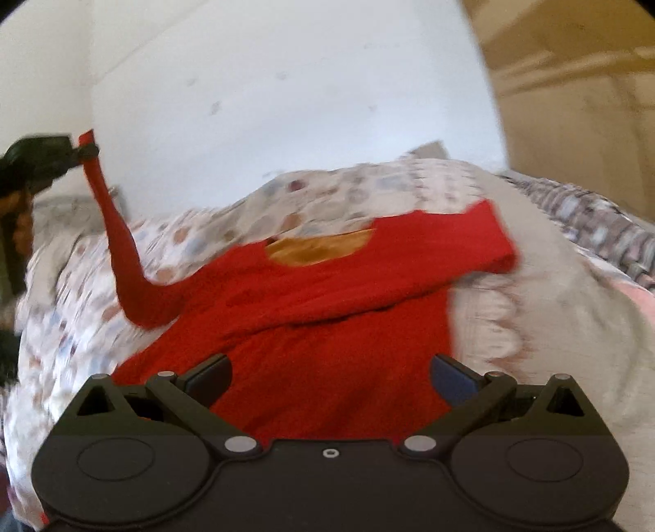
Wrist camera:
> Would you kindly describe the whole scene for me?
A red long-sleeved garment is spread out on rumpled bedding, with one sleeve being lifted on the left by a dark gripper. More bedding lies around it, with a pale wall behind and a brown surface at the upper right. Another black gripper is visible along the bottom edge of the view.
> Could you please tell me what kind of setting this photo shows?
It shows an indoor space with a bed covered in patterned and plain bedding, next to a pale wall.
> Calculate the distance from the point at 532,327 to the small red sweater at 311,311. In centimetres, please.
19.1 cm
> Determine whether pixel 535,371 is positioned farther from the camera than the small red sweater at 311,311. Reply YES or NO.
NO
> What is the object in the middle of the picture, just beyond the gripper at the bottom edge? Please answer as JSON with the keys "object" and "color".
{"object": "long-sleeved sweater", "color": "red"}
